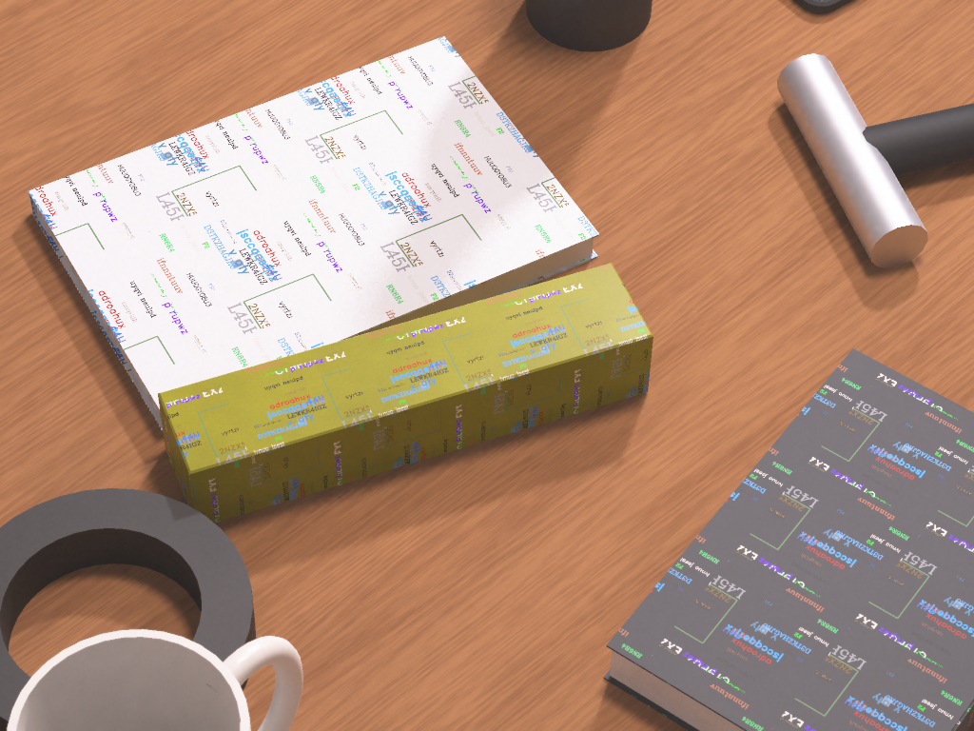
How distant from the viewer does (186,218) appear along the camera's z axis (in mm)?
1096

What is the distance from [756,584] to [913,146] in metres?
0.251

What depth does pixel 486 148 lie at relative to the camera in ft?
3.691

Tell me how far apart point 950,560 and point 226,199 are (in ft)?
1.153

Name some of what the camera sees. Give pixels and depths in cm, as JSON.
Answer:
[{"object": "book", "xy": [310, 222], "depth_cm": 109.6}]

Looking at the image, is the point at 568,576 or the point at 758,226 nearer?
the point at 568,576

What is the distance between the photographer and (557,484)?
102.6 cm

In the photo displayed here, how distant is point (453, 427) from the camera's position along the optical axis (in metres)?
1.024

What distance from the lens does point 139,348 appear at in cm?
104.9

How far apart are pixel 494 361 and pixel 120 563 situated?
169mm

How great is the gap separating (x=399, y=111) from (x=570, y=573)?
0.252 meters

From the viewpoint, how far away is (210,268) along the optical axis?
1.078 metres

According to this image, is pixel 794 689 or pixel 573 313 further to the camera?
pixel 573 313

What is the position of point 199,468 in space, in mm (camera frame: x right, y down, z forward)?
(-112, 40, 982)

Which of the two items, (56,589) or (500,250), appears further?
(500,250)

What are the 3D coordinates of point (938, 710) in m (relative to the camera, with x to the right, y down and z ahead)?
(0.167, 0.127, 0.934)

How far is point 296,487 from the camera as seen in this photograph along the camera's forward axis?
1.014m

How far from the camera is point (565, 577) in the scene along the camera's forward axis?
99.8 centimetres
